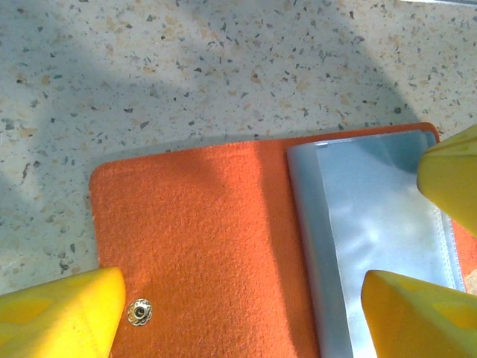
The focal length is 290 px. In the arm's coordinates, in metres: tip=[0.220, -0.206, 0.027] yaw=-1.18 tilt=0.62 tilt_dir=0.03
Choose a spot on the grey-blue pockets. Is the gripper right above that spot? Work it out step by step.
Grey-blue pockets: at (373, 216)
Spot straight below the gripper: (234, 276)
Error right in the picture: about 0.057 m
Error up in the picture: about 0.021 m
Picture right, in the arm's axes = (cos(yaw), sin(yaw)) = (cos(-1.18), sin(-1.18)) = (0.381, -0.925)
Picture up, in the arm's axes = (-sin(yaw), cos(yaw)) = (0.925, 0.381)
Move = error right * picture right + error up * picture up = 0.057 * (0.381, -0.925) + 0.021 * (0.925, 0.381) = (0.041, -0.045) m
Target = tip + move = (0.220, -0.206) + (0.041, -0.045) = (0.261, -0.251) m
Distance to move = sqrt(0.041^2 + (-0.045)^2) = 0.061 m
Lined up (within 0.02 m)? 0.061 >= 0.02, so no
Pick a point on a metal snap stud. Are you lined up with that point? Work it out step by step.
Metal snap stud: at (139, 312)
Spot straight below the gripper: (234, 276)
Error right in the picture: about -0.033 m
Error up in the picture: about -0.010 m
Picture right, in the arm's axes = (cos(yaw), sin(yaw)) = (cos(-1.18), sin(-1.18)) = (0.381, -0.925)
Picture up, in the arm's axes = (-sin(yaw), cos(yaw)) = (0.925, 0.381)
Move = error right * picture right + error up * picture up = -0.033 * (0.381, -0.925) + (-0.010) * (0.925, 0.381) = (-0.022, 0.027) m
Target = tip + move = (0.220, -0.206) + (-0.022, 0.027) = (0.198, -0.179) m
Distance to move = sqrt((-0.022)^2 + 0.027^2) = 0.035 m
Lined up (within 0.02 m)? 0.035 >= 0.02, so no
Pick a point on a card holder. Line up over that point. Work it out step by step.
Card holder: at (200, 230)
Spot straight below the gripper: (234, 276)
Error right in the picture: about -0.013 m
Error up in the picture: about 0.016 m
Picture right, in the arm's axes = (cos(yaw), sin(yaw)) = (cos(-1.18), sin(-1.18)) = (0.381, -0.925)
Picture up, in the arm's axes = (-sin(yaw), cos(yaw)) = (0.925, 0.381)
Move = error right * picture right + error up * picture up = -0.013 * (0.381, -0.925) + 0.016 * (0.925, 0.381) = (0.010, 0.018) m
Target = tip + move = (0.220, -0.206) + (0.010, 0.018) = (0.230, -0.188) m
Distance to move = sqrt(0.010^2 + 0.018^2) = 0.021 m
Lined up before the move (within 0.02 m)? 0.021 >= 0.02, so no
